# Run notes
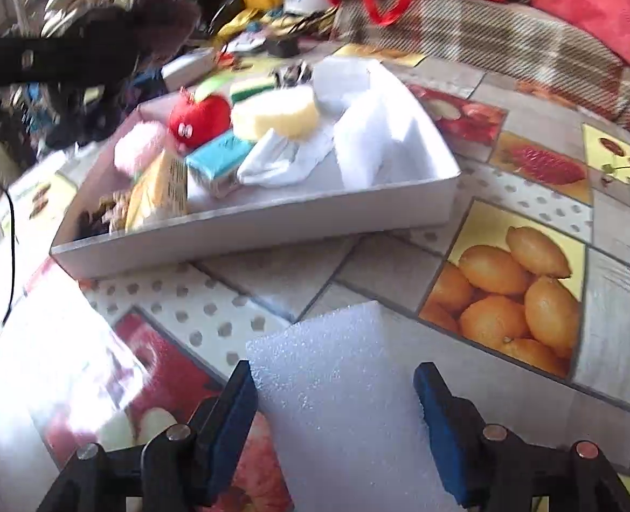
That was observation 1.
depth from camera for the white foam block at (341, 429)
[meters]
0.097 meters

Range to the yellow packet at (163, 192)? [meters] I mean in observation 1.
0.204 meters

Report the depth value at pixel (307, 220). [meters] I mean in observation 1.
0.197 meters

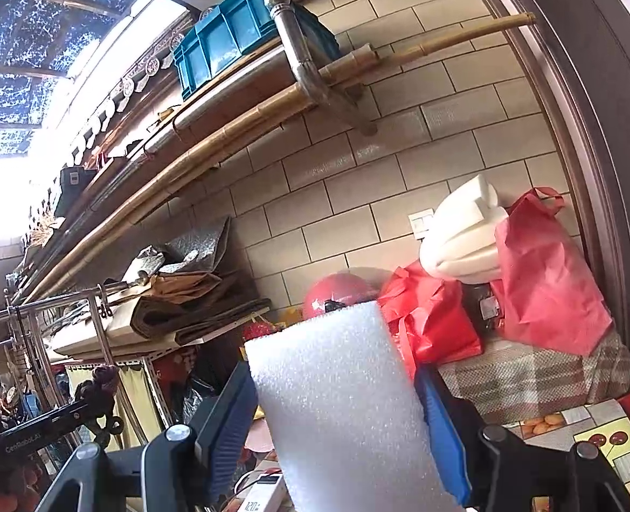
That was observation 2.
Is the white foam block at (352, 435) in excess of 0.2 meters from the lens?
no

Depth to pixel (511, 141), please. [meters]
0.879 meters

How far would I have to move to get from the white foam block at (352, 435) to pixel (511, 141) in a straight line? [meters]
1.081 meters

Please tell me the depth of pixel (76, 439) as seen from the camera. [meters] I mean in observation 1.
0.137 meters

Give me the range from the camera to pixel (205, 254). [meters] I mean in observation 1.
0.214 meters

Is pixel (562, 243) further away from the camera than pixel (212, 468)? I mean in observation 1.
yes

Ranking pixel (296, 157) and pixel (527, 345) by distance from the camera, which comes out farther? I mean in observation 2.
pixel (296, 157)

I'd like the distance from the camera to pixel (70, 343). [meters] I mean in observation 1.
0.183 meters

